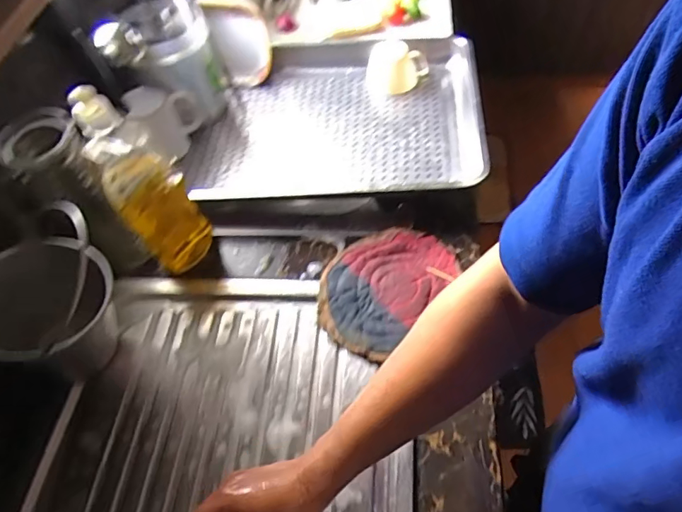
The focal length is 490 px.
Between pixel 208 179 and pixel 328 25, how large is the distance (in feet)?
1.405

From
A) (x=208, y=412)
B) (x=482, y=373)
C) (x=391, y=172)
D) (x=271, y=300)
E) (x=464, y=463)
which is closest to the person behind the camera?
(x=482, y=373)

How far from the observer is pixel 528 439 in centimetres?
129.3

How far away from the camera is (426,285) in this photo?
2.103 ft

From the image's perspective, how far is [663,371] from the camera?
0.216 m

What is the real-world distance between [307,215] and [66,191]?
12.03 inches

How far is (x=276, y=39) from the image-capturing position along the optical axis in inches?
37.25

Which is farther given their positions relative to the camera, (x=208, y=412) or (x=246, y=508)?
(x=208, y=412)

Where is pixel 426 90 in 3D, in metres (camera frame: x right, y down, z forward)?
(0.154, -0.296, 0.860)

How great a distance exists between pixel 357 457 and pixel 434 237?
1.179 feet

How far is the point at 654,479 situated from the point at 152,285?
0.633 m

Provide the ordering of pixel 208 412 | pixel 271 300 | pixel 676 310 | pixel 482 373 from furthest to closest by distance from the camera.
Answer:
pixel 271 300 > pixel 208 412 > pixel 482 373 > pixel 676 310

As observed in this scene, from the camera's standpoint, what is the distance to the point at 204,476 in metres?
0.545

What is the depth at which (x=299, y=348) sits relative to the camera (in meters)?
0.623

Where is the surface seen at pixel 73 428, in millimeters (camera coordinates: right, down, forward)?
(-304, 197, 583)

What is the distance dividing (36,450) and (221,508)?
29.7cm

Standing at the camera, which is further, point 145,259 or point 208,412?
point 145,259

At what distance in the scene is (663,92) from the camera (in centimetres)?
22.2

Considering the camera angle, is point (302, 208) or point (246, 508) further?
point (302, 208)

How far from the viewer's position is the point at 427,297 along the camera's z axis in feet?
2.083

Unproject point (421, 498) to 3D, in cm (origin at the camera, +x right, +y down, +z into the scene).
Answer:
(8.6, 25.6, 50.8)

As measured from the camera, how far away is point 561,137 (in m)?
1.968

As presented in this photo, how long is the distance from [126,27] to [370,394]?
61.5 centimetres
